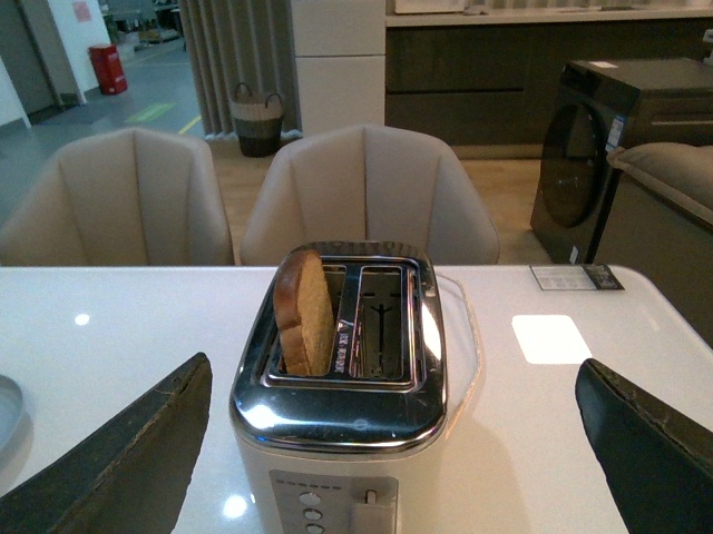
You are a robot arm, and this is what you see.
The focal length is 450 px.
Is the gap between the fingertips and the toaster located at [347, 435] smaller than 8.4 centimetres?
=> nope
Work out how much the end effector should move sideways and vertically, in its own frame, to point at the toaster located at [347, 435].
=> left by 1.4 centimetres; down by 15.1 centimetres
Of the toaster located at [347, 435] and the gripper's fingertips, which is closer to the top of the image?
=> the gripper's fingertips
